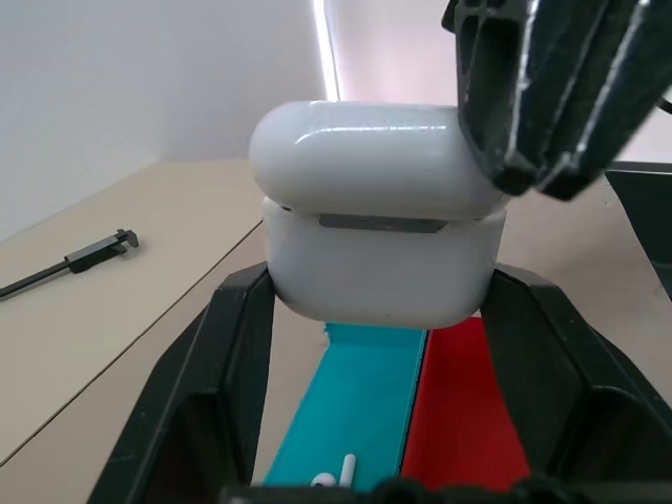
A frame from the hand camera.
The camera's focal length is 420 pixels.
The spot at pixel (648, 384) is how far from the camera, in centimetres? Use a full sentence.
The distance from the camera to the spot at pixel (648, 384) is 6 centimetres.
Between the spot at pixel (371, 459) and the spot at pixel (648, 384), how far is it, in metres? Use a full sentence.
In the real scene, the spot at pixel (648, 384) and the spot at pixel (371, 459) are separated by 0.17 metres, point to point.
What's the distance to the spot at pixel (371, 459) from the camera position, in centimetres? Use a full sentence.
The estimated depth of the spot at pixel (371, 459) from the camera is 21 centimetres.
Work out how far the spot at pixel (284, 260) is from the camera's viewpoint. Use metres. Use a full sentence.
The spot at pixel (284, 260) has a depth from the camera of 0.09 metres.
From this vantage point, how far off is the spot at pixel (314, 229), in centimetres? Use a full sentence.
Along the camera's viewing axis, the spot at pixel (314, 229) is 8 centimetres out.
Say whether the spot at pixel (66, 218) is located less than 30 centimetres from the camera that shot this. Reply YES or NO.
NO
